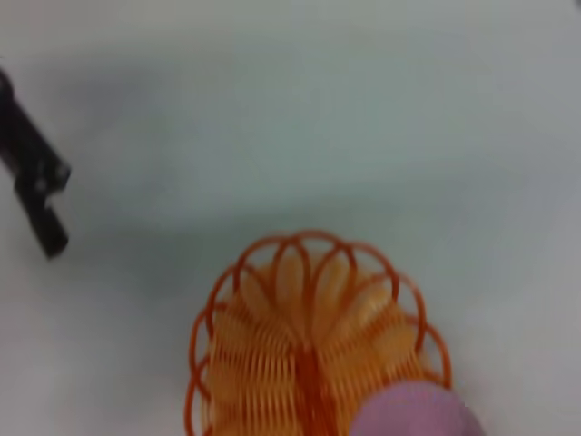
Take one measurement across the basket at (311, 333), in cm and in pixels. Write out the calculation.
True span ≈ 13.7 cm
Opposite edges: (192, 333), (437, 333)
Span in pixels = 437 − 192 = 245 px
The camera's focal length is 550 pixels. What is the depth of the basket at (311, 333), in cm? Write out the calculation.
Depth = focal length × true span ÷ span in pixels = 550 × 13.7 ÷ 245 = 30.8 cm
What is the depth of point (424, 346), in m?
0.31
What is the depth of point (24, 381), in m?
0.29
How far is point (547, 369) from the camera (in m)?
0.30
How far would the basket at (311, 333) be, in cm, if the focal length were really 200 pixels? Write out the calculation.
Depth = focal length × true span ÷ span in pixels = 200 × 13.7 ÷ 245 = 11.2 cm
